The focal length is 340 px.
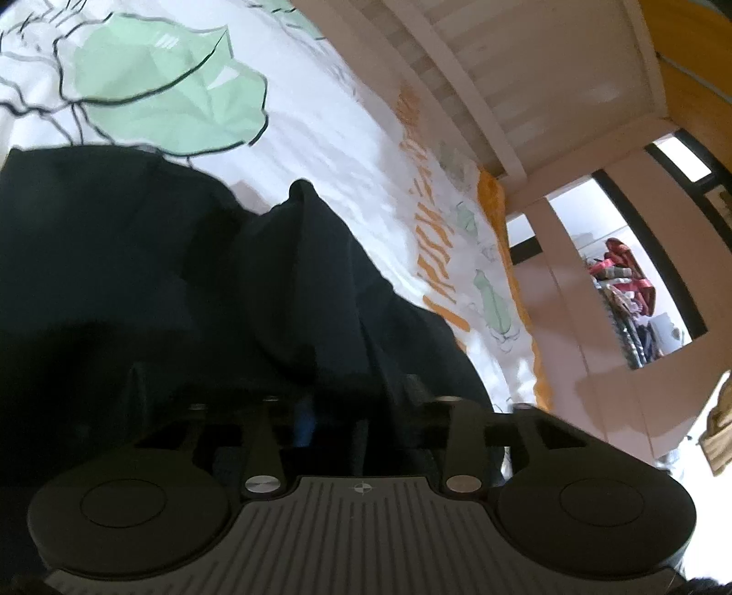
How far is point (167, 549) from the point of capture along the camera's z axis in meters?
0.037

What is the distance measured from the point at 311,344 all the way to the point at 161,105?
0.215 m

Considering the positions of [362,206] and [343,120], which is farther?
[343,120]

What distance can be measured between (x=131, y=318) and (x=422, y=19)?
1048mm

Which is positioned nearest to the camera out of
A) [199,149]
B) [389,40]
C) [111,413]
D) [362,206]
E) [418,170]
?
[111,413]

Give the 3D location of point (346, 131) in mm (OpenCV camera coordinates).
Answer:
(-22, -237, 419)

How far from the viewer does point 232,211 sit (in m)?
0.186

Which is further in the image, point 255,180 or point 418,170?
point 418,170

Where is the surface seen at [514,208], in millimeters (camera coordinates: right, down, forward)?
(557, -359, 1128)

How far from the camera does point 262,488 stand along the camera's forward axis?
0.058 metres

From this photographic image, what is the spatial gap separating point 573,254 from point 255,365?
106.2 centimetres

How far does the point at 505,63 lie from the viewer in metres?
0.816

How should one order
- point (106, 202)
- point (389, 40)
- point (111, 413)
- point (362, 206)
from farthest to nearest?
point (389, 40)
point (362, 206)
point (106, 202)
point (111, 413)

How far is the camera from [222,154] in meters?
0.221

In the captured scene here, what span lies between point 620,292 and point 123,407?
5.223ft

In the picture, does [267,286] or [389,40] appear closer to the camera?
[267,286]

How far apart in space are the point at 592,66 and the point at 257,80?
1178 millimetres

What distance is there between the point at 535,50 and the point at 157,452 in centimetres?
125.9

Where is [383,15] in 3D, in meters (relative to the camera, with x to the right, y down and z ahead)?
(0.059, -0.836, 0.714)

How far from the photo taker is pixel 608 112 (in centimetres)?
88.0

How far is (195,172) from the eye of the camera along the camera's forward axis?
0.581 ft

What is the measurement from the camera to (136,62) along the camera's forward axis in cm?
17.0

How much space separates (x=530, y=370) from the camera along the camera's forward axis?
0.633 m
